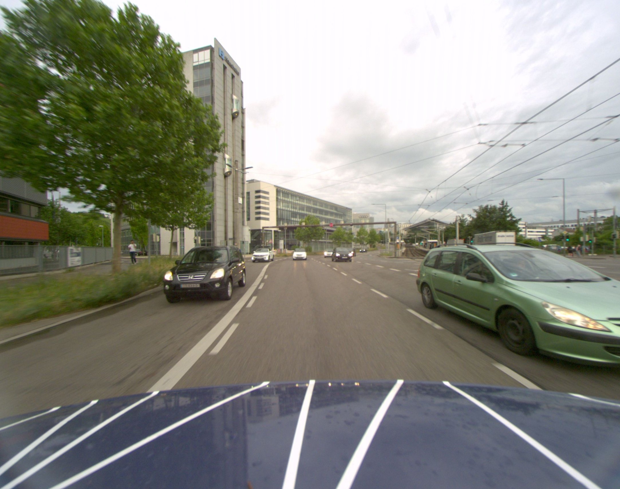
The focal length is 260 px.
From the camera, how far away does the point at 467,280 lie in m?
4.72

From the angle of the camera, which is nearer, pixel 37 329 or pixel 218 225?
pixel 37 329

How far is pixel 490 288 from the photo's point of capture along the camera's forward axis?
440 cm

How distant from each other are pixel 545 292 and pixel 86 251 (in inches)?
960

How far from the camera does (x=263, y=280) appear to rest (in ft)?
42.4

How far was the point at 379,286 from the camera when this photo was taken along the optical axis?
10.6 m

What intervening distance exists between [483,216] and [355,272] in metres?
69.7

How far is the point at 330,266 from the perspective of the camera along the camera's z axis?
21.2 meters

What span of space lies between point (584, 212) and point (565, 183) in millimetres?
18927

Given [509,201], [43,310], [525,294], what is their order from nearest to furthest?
[525,294] < [43,310] < [509,201]

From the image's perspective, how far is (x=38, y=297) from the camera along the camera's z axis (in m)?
7.33

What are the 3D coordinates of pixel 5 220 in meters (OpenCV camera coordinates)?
(-26.40, -2.07, 22.97)

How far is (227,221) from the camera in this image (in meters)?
55.7

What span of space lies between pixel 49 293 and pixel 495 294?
10711 mm

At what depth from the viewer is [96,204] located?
8277 millimetres

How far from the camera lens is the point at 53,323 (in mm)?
6125

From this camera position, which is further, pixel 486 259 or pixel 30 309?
pixel 30 309

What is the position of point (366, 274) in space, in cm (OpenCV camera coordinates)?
(323, 174, 1484)

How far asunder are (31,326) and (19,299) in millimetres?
1920

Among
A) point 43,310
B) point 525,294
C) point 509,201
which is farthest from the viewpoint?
point 509,201

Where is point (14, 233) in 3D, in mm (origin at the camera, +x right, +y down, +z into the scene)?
(-26857, -938, 23988)

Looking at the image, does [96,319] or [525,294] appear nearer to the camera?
[525,294]

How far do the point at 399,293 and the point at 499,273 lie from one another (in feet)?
11.7
